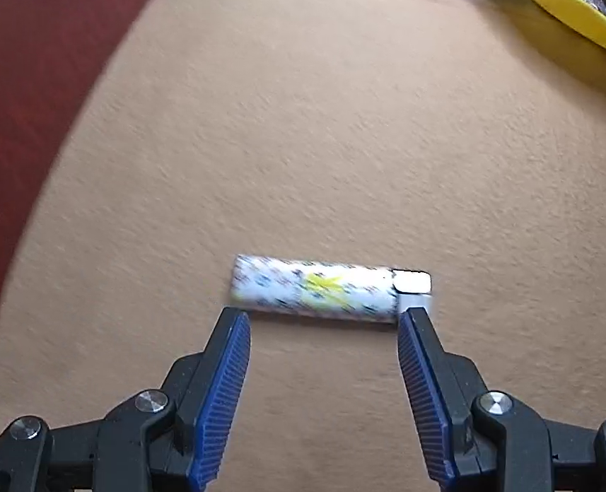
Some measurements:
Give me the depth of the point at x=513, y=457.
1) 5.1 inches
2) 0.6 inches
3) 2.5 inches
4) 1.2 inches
3
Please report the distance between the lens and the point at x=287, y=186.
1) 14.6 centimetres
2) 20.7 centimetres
2
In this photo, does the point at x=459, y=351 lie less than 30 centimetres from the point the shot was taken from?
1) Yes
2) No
1
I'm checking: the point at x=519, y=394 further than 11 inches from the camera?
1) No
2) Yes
1
